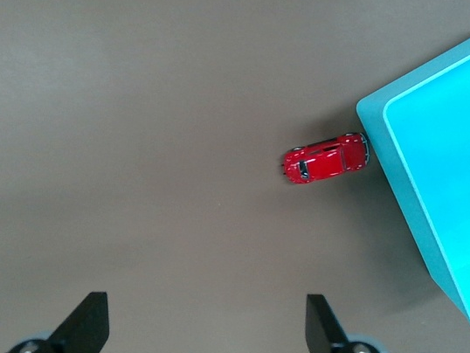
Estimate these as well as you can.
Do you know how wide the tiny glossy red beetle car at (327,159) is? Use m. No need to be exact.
Somewhere near 0.04 m.
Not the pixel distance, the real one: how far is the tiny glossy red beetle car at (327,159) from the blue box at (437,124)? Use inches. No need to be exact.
That's roughly 6 in.
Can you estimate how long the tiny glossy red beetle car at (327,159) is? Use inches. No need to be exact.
Around 4 in long.
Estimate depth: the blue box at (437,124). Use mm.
I'd say 440 mm.
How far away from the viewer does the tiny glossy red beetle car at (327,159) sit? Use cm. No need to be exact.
Approximately 41 cm.
